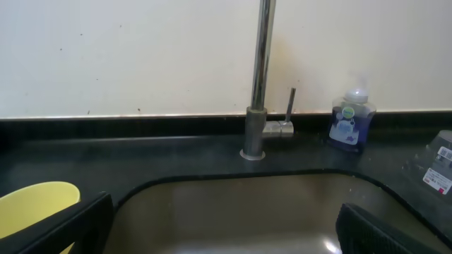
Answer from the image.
distance, fingertips to the soap bottle near (351, 120) - 43.8 cm
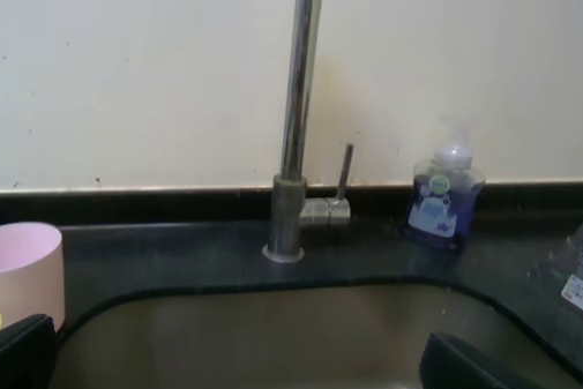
distance, fingertips to the blue soap bottle near (443, 197) - 43.8 cm
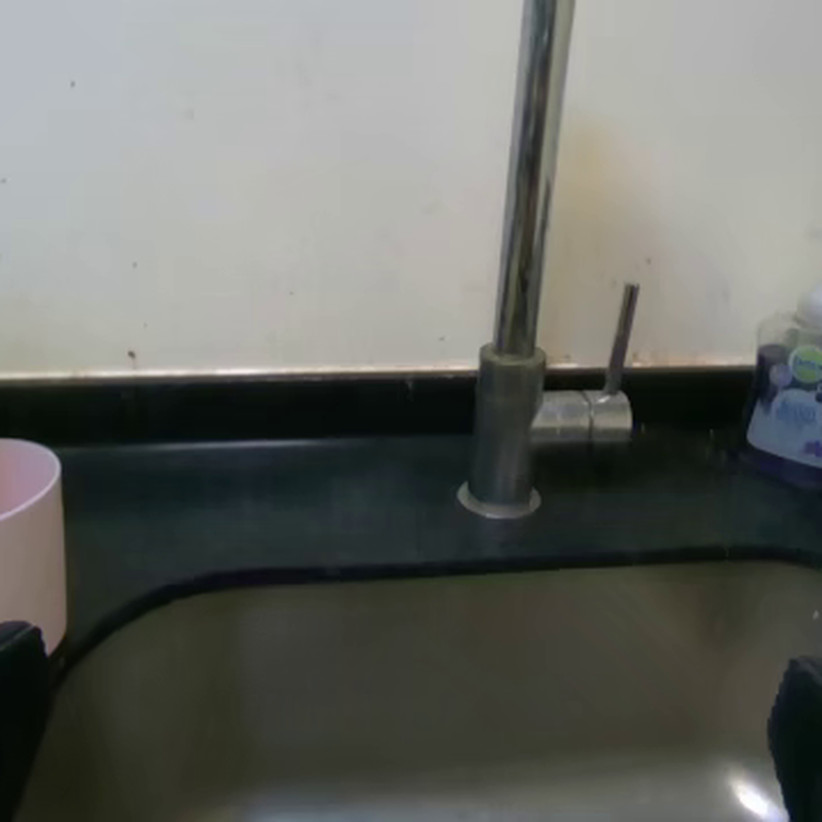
distance, fingertips to the soap bottle - 43.7 cm
